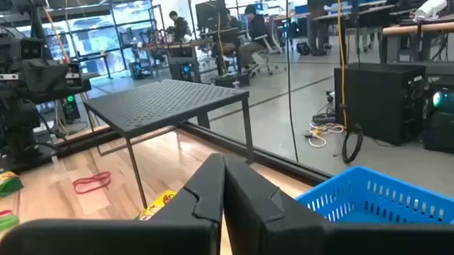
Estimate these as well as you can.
### If the end effector wanted to touch the blue basket at pixel 361,197, how should it shift along each of its own axes? No need to be exact. Reply in plain English.
189 mm to the right, 156 mm down and 189 mm forward in the gripper frame.

